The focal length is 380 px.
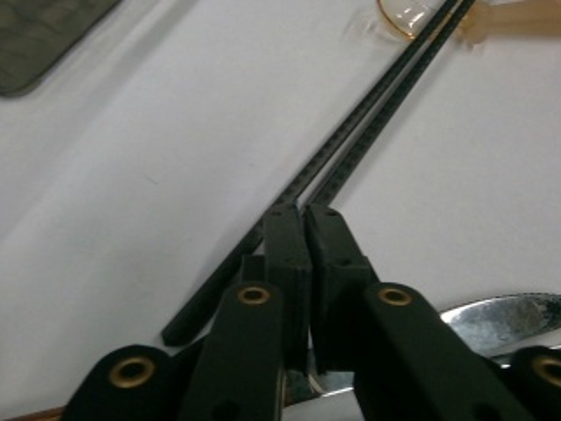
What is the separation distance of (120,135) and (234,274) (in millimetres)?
71

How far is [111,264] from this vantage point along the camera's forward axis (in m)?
0.123

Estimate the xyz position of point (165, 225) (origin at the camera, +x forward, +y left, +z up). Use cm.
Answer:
(13.1, 4.0, -0.5)

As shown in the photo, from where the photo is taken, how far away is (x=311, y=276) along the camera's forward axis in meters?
0.077

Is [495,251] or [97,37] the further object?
[97,37]

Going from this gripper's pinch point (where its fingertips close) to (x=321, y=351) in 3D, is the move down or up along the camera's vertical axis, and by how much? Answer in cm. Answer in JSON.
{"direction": "down", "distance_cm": 2.1}

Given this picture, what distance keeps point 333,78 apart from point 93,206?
11.3 centimetres

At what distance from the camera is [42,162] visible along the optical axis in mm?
136

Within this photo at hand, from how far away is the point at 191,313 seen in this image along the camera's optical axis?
10.3 centimetres

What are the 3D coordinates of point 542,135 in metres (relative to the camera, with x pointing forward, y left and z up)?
(0.169, -0.114, 0.032)

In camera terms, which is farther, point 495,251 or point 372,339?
point 495,251

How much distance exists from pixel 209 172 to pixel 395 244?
0.239 feet

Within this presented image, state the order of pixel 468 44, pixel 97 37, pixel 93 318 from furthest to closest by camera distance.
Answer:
1. pixel 468 44
2. pixel 97 37
3. pixel 93 318

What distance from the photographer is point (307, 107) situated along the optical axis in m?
0.161

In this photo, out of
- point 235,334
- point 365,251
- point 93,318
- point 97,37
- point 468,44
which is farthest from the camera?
point 468,44

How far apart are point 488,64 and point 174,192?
0.160m

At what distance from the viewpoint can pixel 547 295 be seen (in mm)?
130

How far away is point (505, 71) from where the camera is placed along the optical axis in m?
0.185

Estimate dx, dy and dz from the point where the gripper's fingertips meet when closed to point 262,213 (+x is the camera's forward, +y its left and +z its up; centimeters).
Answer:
(2.3, 1.2, 0.6)

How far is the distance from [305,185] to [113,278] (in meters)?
0.074

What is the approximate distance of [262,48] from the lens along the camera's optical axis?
0.173 m

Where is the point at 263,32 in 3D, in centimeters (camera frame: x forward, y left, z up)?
(17.8, 0.8, 8.4)

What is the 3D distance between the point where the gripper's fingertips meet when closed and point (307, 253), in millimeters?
33

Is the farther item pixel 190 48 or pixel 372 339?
pixel 190 48

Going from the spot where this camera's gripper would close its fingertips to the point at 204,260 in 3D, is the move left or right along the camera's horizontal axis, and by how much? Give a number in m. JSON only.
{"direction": "left", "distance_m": 0.031}

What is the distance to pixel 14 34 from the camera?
0.131 metres

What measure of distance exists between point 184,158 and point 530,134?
5.81 inches
